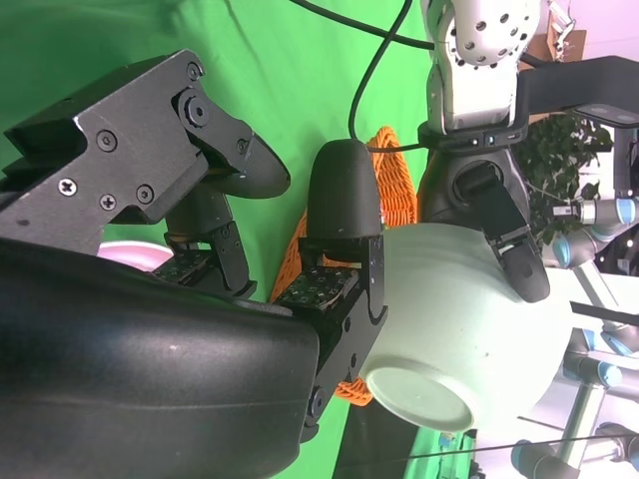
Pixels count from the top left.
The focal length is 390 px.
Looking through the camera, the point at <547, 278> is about 10.4 in away.
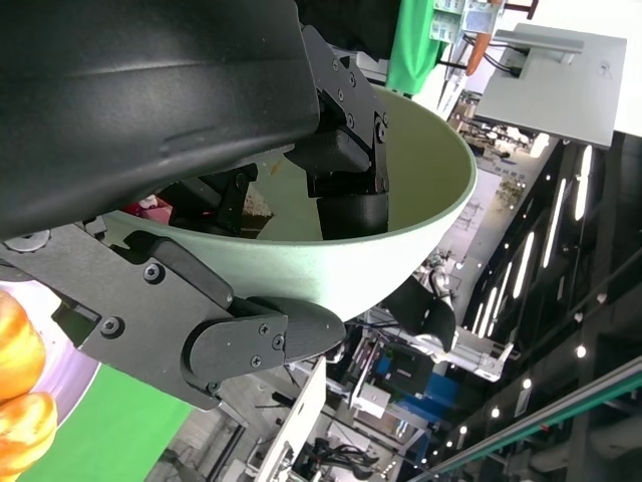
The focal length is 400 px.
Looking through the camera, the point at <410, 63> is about 31.1 in away.
